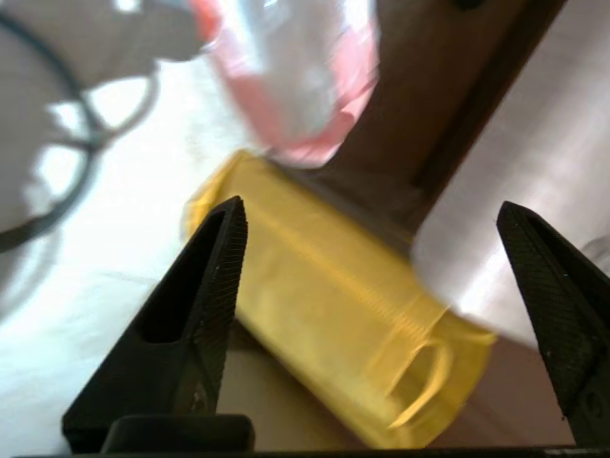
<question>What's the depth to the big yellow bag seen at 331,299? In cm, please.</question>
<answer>The depth is 37.0 centimeters.</answer>
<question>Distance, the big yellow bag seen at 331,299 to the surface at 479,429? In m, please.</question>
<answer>The distance is about 0.382 meters.</answer>
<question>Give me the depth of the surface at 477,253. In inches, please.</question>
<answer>Approximately 10.9 inches.</answer>
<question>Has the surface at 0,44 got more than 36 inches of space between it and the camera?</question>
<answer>no</answer>
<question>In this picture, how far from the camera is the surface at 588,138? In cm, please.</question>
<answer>It's roughly 25.4 centimeters from the lens.</answer>
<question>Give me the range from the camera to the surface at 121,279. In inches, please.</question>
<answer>Maybe 22.5 inches.</answer>
